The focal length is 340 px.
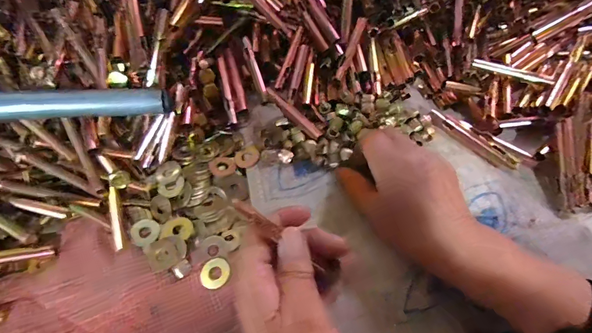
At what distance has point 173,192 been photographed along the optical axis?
1.021ft

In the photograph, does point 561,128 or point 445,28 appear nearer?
point 561,128

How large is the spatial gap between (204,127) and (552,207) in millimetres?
342

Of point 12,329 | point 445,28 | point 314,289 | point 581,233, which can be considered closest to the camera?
point 314,289

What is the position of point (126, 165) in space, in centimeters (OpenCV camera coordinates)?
(-16.8, -0.2, 33.3)

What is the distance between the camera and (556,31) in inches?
16.16

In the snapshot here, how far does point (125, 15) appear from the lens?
1.066ft

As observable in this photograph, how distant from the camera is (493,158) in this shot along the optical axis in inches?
12.66

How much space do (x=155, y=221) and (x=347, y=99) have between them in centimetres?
21.8

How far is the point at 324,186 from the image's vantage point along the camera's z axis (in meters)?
0.309

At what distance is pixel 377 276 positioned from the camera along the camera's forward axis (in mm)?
272

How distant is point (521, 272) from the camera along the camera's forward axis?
22.3cm

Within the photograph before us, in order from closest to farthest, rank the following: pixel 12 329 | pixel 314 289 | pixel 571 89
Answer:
pixel 314 289
pixel 12 329
pixel 571 89

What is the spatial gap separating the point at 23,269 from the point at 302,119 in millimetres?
279

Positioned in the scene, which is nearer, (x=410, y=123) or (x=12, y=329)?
(x=12, y=329)

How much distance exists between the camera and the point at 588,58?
391 mm

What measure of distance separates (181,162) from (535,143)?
1.187 ft

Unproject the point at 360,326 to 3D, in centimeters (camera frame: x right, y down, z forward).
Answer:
(5.1, 12.6, 26.6)

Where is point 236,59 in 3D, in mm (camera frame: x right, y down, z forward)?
(-69, -124, 385)

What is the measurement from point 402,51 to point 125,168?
325 millimetres

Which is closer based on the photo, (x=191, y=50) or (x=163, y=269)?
(x=163, y=269)

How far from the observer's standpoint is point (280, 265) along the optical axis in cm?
20.4

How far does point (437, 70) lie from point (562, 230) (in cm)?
20.8
